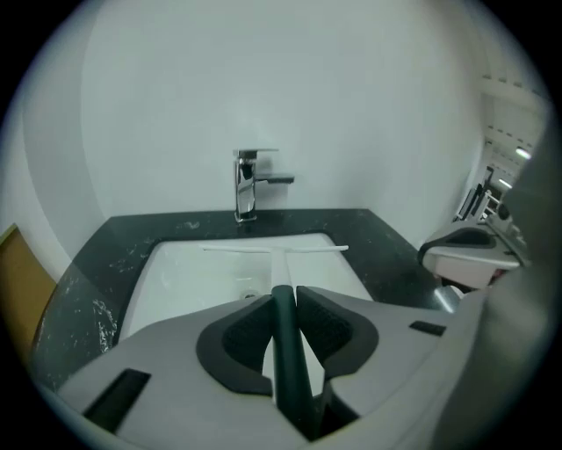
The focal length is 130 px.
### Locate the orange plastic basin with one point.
The camera can't see the orange plastic basin from here.

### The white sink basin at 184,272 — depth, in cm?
23 cm

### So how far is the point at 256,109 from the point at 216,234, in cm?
31 cm

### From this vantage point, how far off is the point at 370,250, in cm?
31 cm

